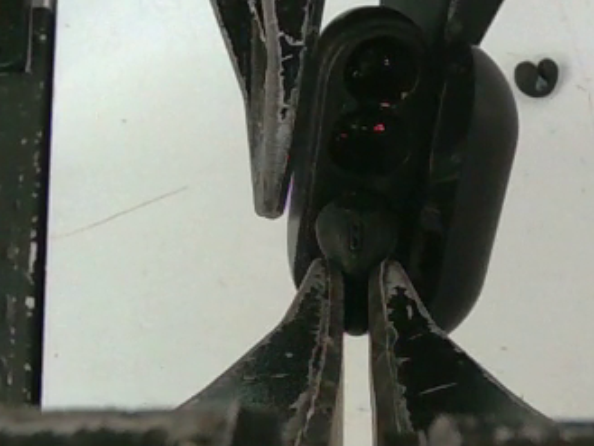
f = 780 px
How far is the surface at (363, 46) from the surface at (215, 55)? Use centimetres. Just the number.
32.0
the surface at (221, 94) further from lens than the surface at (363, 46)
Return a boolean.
true
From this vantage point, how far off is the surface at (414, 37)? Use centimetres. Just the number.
14.6
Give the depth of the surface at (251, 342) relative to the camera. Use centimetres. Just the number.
40.6
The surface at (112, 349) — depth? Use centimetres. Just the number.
40.6
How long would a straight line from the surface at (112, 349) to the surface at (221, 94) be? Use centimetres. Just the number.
15.2
